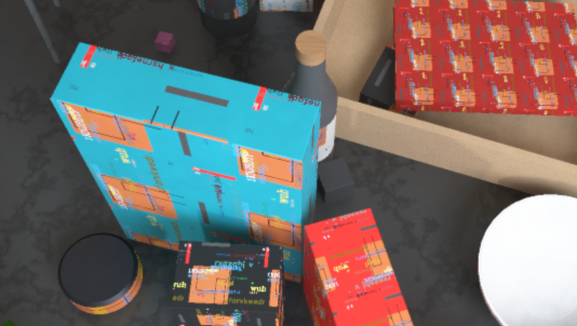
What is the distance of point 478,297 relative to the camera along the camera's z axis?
2.708ft

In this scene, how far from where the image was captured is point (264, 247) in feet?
2.24

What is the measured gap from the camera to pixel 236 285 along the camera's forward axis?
2.188ft

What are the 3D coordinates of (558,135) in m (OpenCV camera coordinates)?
(0.344, -0.035, 0.919)

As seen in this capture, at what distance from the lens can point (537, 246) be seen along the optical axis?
84.6 centimetres

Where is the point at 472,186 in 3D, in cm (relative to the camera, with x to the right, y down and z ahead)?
(22.6, 2.8, 89.1)

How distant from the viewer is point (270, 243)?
2.459ft

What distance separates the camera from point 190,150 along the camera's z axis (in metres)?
0.61

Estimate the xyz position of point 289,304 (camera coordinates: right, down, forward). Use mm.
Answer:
(1, 159, 825)

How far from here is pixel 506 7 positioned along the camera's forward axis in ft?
3.12

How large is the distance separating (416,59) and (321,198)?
211 millimetres

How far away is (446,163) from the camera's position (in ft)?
2.92

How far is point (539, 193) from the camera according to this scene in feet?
2.88
